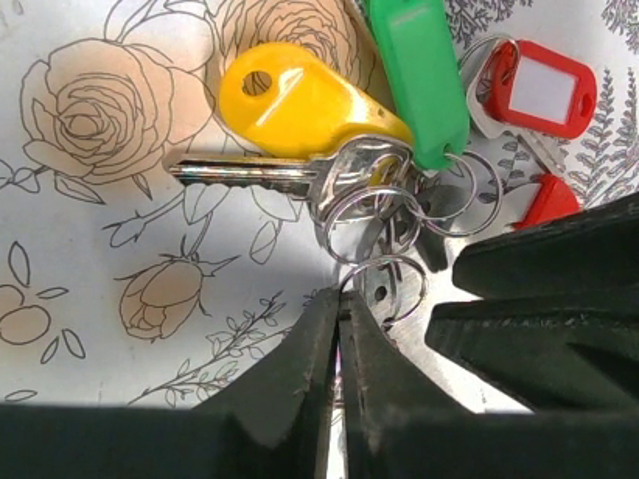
(1) Could you estimate how far the green oblong plastic tag seen at (411, 58) is from the camera, in cm? Reply in plain English.
Solution: The camera's distance to the green oblong plastic tag seen at (411, 58) comes out to 13.2 cm.
(2) Using depth, how far is the surface at (632, 173) from the green oblong plastic tag seen at (411, 58), in cm? Reply in plain English.
Solution: As the crow flies, the surface at (632, 173) to the green oblong plastic tag seen at (411, 58) is 11.8 cm.
(3) Work out how far the yellow teardrop plastic tag seen at (294, 106) is from the surface at (199, 272). Give it in cm. Reply in plain English.
Solution: Measured point to point, the yellow teardrop plastic tag seen at (294, 106) and the surface at (199, 272) are 4.1 cm apart.
(4) What's the camera's distance to the yellow teardrop plastic tag seen at (294, 106), in cm? Reply in plain English.
Solution: The image puts the yellow teardrop plastic tag seen at (294, 106) at a depth of 11.9 cm.
(5) dist the surface at (159, 290) to the surface at (251, 207), in cm? Reply in plain English.
Solution: A string stretched from the surface at (159, 290) to the surface at (251, 207) would measure 2.6 cm.
(6) Measured from the camera, is the surface at (409, 405) farther than the surface at (251, 207)?
Solution: Nope.
